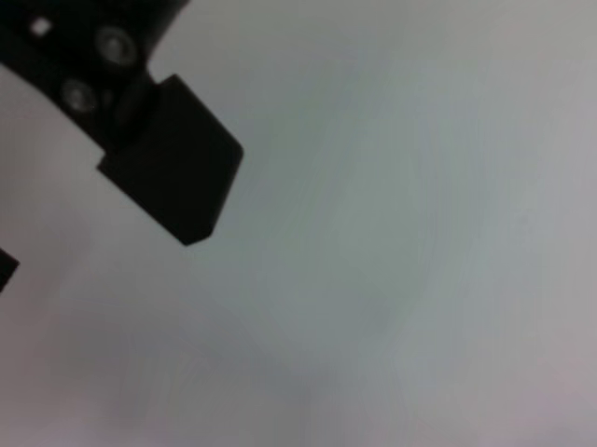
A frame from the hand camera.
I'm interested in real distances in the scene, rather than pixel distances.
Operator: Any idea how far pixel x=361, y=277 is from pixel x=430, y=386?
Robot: Roughly 4.2 cm.
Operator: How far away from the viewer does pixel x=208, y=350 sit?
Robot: That's 19.5 cm.
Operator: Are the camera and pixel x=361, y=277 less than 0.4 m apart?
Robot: Yep.
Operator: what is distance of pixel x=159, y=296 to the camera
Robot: Approximately 19.5 cm.
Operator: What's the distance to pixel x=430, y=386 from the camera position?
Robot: The camera is 18.8 cm from pixel x=430, y=386.
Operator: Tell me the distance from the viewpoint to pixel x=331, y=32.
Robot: Estimated at 18.1 cm.
